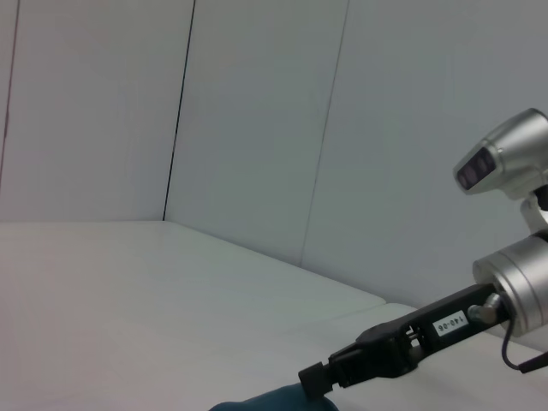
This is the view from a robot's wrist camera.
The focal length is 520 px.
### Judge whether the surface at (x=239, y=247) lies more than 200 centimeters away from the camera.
no

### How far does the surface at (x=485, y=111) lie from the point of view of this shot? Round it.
82 centimeters

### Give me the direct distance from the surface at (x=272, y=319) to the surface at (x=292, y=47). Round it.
58 centimeters

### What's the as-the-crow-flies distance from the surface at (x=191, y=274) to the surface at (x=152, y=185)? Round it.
43 centimeters

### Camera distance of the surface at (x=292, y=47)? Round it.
103 centimeters

